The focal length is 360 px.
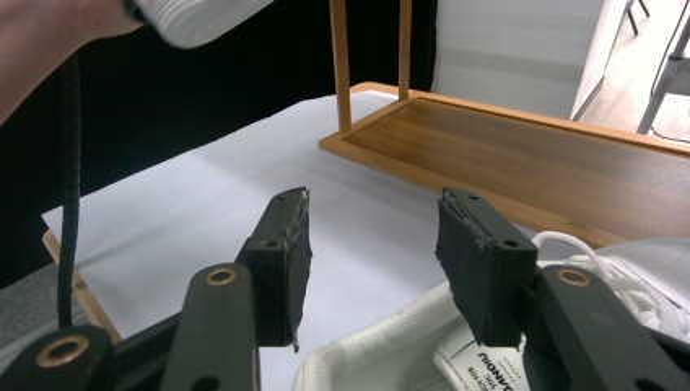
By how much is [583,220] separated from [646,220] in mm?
51

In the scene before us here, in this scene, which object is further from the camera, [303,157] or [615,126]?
[615,126]

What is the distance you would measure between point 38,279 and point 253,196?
1288 millimetres

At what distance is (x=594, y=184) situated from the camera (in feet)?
1.148

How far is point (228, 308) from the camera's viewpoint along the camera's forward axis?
6.0cm

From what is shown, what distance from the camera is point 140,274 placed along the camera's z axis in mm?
311

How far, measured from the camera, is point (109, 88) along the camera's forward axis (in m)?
1.023

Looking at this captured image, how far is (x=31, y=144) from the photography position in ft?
3.306

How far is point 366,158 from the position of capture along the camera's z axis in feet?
1.391

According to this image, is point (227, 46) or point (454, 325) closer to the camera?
point (454, 325)

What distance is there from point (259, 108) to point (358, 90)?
0.827 metres

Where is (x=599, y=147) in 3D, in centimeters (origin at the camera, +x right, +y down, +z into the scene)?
(29.5, -5.5, 40.6)

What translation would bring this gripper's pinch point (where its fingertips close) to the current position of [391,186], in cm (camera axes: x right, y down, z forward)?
(4.2, -1.6, 27.3)

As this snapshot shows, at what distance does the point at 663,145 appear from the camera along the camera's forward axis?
39.1 cm

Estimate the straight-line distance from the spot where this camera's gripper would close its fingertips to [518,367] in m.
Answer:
0.099

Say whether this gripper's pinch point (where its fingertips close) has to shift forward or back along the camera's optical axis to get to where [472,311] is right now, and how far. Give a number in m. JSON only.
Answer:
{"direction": "back", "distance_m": 0.029}

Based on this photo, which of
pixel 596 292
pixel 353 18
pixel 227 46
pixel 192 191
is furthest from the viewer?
pixel 353 18

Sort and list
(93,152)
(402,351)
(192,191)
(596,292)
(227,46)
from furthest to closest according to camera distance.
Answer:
(227,46)
(93,152)
(192,191)
(402,351)
(596,292)

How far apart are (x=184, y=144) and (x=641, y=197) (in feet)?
4.109

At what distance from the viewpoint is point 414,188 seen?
1.245ft

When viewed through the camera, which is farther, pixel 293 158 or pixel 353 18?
pixel 353 18

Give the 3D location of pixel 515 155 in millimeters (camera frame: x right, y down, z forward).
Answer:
(196, -45, 406)

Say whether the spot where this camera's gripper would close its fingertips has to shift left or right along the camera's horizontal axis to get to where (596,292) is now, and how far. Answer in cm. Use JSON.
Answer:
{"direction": "right", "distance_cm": 3.7}

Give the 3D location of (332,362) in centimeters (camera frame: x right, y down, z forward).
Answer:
(-0.4, 6.3, 13.2)

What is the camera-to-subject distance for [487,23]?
1.720 meters

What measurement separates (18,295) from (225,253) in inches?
51.78

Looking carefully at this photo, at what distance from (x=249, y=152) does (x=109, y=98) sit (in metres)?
0.819
